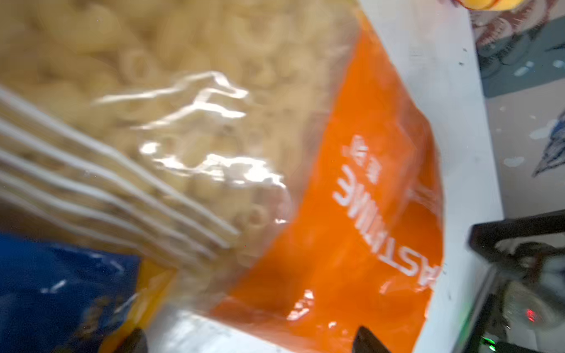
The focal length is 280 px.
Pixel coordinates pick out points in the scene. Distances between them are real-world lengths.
How far apart, point to point, are the spot at 219,52 and the spot at 512,314? A rough figure will do. Tell me briefly. -> That's roughly 54 centimeters.
distance the spot at 358,76 and the spot at 368,170
A rough figure will do. Tell me briefly. -> About 4 centimeters.
Taking 21 centimeters as the threshold, is the spot at 219,52 beyond it from the camera? True or false? -> false
Let me know the depth of the spot at 512,314. A rough figure will do. Tell me briefly. -> 44 centimeters.
the depth at the spot at 92,351? A rough figure will do. Tell me briefly. -> I'd say 7 centimeters.
